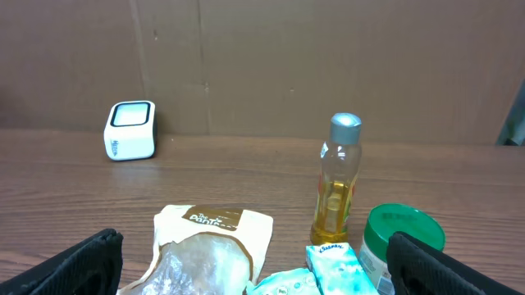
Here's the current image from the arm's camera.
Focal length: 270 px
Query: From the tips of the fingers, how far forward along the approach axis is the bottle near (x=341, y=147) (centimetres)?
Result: The bottle near (x=341, y=147): 18 centimetres.
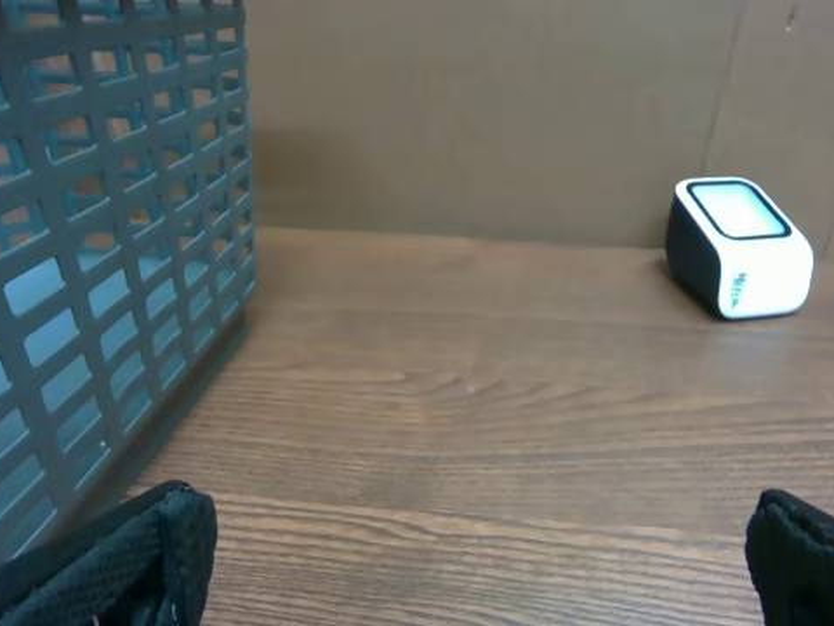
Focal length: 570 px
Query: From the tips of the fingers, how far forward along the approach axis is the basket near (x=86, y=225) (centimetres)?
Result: The basket near (x=86, y=225): 15 centimetres.
